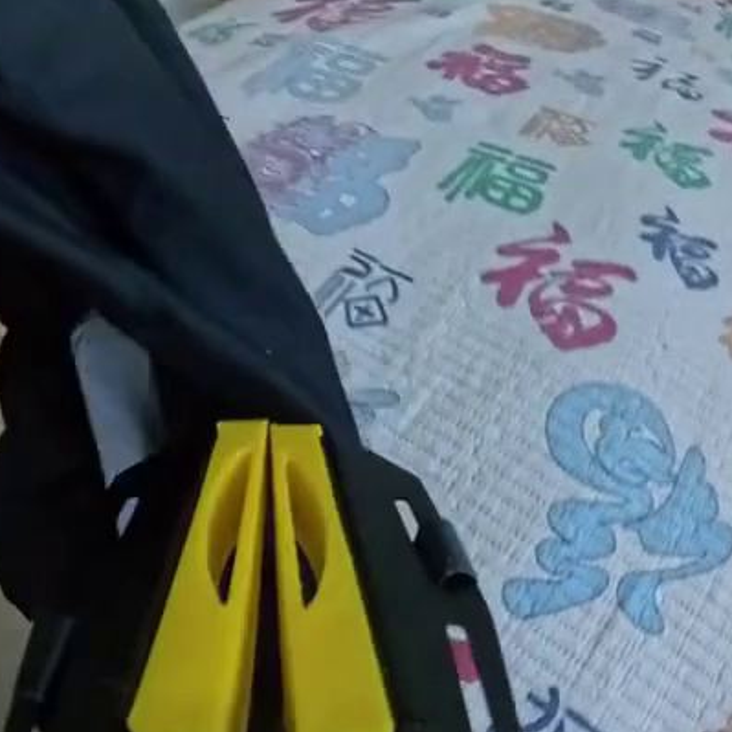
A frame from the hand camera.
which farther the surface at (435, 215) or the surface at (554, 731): The surface at (435, 215)
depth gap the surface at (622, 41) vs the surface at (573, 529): 35 centimetres
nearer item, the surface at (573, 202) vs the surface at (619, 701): The surface at (619, 701)
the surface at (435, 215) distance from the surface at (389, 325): 12 centimetres
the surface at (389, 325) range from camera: 37 centimetres
